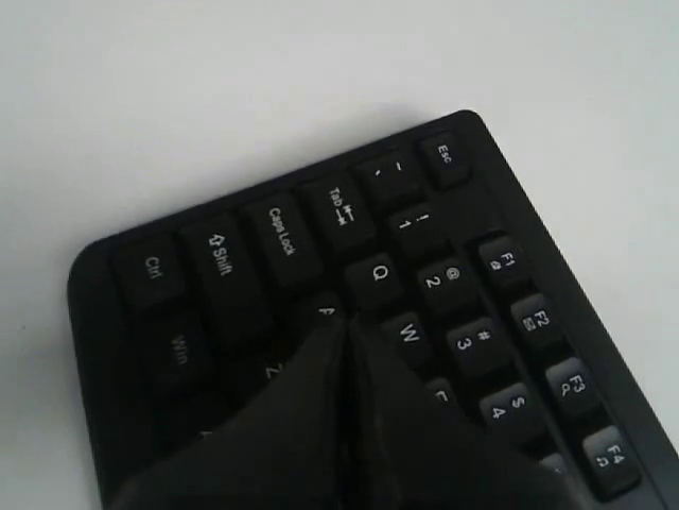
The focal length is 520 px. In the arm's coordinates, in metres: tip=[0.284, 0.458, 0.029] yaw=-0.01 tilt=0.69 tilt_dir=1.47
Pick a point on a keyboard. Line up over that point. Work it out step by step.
Keyboard: pixel (414, 228)
Where the gripper would land: (332, 387)
Gap right in the picture: about 0.023 m
Gap up in the picture: about 0.045 m
Picture right, in the arm's axes = (cos(yaw), sin(yaw)) = (cos(-0.01), sin(-0.01)) = (1.000, -0.010)
Picture up, in the arm's axes = (-sin(yaw), cos(yaw)) = (0.010, 1.000)
Move = gap right * picture right + gap up * picture up = 0.023 * (1.000, -0.010) + 0.045 * (0.010, 1.000) = (0.023, 0.045) m
New position = tip + move = (0.284, 0.458) + (0.023, 0.045) = (0.307, 0.503) m
Length of the move = sqrt(0.023^2 + 0.045^2) = 0.051 m
Already lined up (within 0.02 m)? 0.051 >= 0.02, so no
